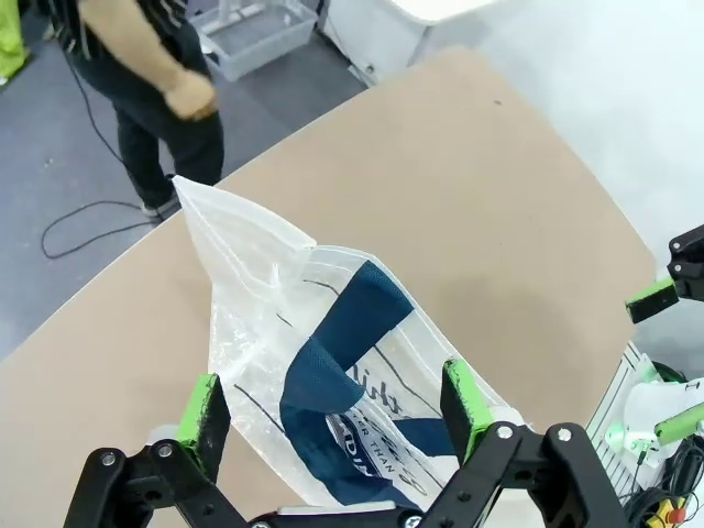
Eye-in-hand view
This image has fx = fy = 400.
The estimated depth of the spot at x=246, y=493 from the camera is 15 inches.
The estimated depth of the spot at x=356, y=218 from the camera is 19 inches.
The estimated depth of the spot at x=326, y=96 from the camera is 67 inches.
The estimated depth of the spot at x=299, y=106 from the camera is 65 inches.
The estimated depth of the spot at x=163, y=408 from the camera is 15 inches.
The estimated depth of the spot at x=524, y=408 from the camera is 18 inches.
